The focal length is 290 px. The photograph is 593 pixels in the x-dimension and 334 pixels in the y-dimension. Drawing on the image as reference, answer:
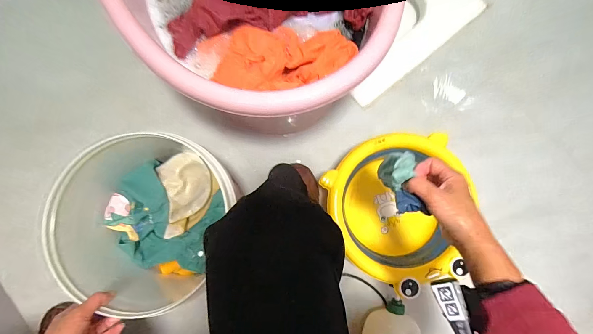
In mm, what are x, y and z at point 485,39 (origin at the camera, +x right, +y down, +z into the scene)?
(479, -323, 727)

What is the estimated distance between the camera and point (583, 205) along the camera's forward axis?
0.641 meters

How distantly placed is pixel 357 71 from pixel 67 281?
0.497 meters

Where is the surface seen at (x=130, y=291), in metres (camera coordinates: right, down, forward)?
(-0.281, 0.210, 0.484)

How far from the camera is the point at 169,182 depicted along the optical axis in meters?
0.489

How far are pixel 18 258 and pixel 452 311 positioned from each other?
0.856 meters

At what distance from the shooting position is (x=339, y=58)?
0.428m

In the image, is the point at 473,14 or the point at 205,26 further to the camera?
the point at 473,14

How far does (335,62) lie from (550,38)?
2.190ft

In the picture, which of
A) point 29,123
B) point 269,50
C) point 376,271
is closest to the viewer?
point 269,50

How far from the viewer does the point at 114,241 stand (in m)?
0.523

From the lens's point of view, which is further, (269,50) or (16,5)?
(16,5)

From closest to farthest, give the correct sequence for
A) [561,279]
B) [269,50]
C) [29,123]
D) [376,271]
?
[269,50] < [376,271] < [561,279] < [29,123]

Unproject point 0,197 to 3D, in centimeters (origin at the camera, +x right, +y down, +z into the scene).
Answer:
(-69.4, 7.0, 67.1)

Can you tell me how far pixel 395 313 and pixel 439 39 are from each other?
655 millimetres

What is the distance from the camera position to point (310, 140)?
2.312ft

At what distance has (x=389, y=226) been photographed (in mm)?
654

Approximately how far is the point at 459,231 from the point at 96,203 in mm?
557

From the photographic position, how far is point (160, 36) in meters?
0.491

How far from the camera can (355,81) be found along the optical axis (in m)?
0.396

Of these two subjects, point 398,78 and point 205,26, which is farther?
point 398,78

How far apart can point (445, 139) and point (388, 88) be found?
0.639ft

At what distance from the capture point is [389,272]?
1.825ft
